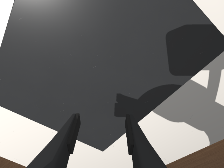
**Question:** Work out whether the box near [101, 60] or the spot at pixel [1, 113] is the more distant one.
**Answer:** the spot at pixel [1, 113]

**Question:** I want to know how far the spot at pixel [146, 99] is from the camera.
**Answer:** about 16.4 cm

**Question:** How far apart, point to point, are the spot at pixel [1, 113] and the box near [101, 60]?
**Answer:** about 26.7 cm

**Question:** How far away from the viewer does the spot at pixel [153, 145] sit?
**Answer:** about 31.7 cm

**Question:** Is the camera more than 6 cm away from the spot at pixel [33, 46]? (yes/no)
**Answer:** yes

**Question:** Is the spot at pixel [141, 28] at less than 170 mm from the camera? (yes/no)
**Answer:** yes

